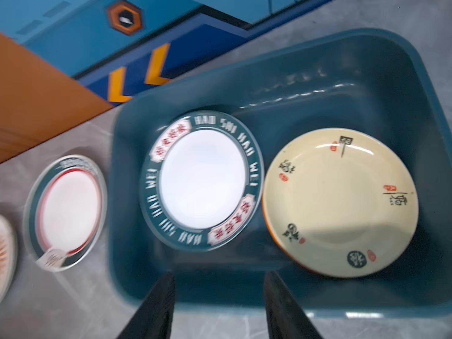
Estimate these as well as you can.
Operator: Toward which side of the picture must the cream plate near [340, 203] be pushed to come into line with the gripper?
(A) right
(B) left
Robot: (B)
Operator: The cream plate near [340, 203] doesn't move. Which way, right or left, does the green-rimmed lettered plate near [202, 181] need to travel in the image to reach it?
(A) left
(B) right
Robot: (B)
